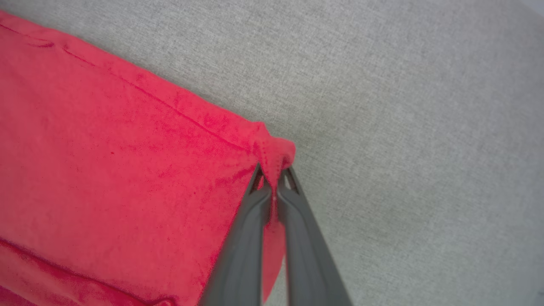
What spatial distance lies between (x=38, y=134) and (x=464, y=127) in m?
0.325

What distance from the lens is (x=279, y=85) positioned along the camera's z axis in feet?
0.493

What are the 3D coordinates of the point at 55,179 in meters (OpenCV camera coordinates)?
(-0.157, 0.022, 0.146)

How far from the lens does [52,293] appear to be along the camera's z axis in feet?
0.463

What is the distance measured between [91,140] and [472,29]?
0.310 metres

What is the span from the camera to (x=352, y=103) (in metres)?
0.154

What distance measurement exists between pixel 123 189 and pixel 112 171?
15 millimetres

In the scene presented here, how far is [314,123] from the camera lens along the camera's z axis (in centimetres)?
15.3

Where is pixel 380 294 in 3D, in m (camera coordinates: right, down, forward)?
(0.090, 0.118, 0.166)

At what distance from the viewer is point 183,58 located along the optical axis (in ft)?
0.478

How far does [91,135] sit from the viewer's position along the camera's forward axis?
0.146 metres

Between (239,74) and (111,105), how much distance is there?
0.094 meters

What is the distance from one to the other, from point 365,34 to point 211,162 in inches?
5.84

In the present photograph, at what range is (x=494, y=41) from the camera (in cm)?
16.5

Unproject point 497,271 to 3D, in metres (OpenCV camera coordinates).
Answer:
(0.203, 0.110, 0.172)

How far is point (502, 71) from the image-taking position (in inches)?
6.50

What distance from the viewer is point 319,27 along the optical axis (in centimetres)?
15.2

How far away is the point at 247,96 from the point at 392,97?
0.357 feet
